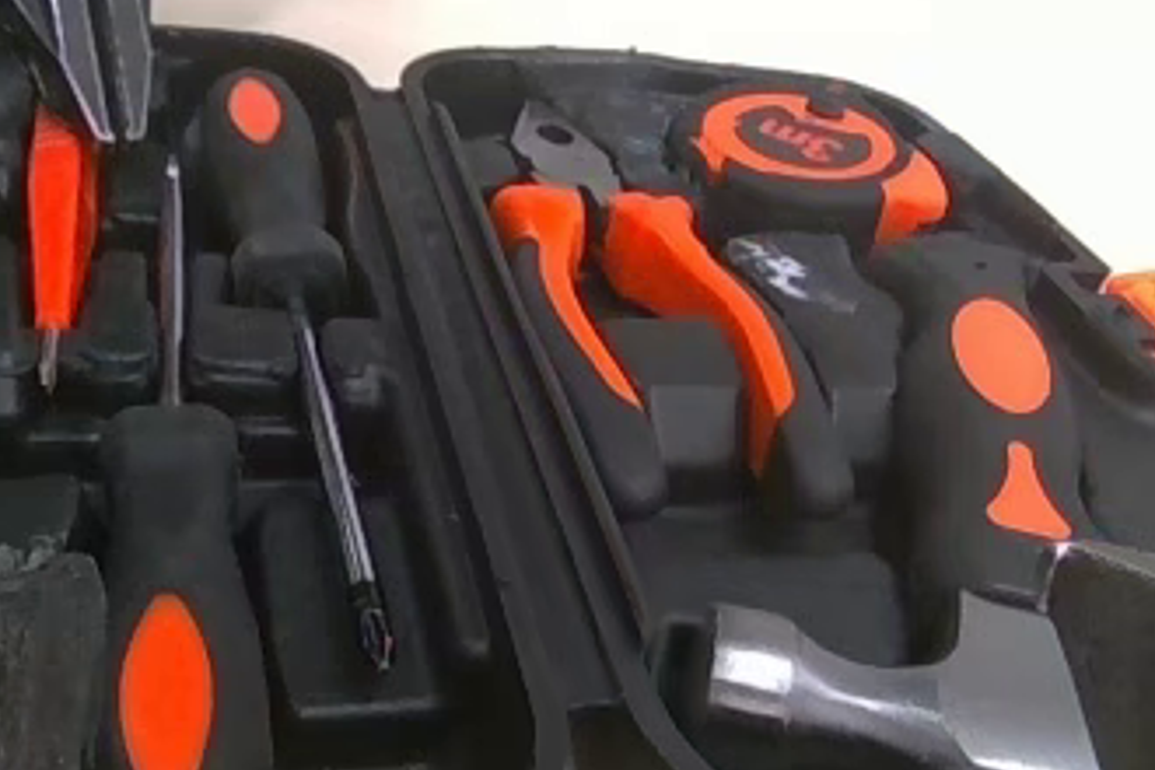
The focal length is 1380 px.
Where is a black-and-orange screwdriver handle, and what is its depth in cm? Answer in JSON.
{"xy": [985, 407], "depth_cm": 23.3}
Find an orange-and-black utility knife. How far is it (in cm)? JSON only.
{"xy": [659, 264], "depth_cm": 27.8}
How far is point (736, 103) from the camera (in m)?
0.330
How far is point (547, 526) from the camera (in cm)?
20.2
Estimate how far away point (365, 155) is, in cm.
28.7
